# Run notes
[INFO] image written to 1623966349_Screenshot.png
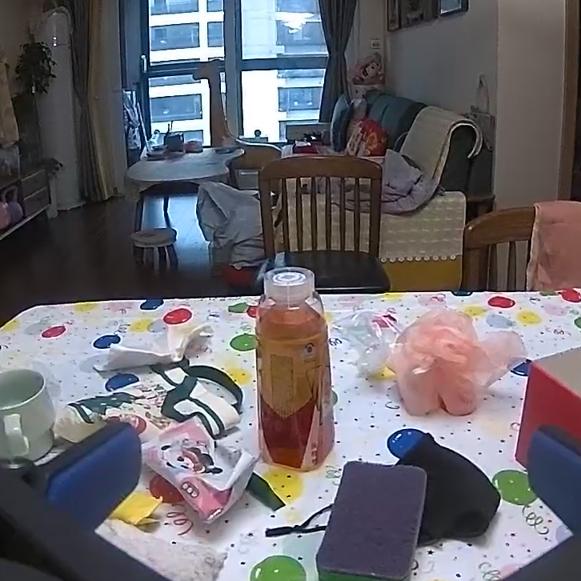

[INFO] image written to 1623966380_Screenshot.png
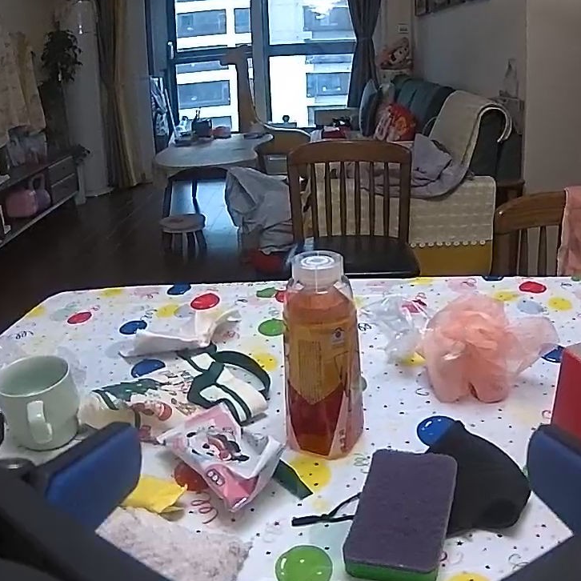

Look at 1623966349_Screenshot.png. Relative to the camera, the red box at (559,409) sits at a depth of 47.0 cm.
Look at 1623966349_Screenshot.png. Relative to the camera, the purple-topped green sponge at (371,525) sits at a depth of 41.9 cm.
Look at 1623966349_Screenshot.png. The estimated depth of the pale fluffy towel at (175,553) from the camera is 41.8 cm.
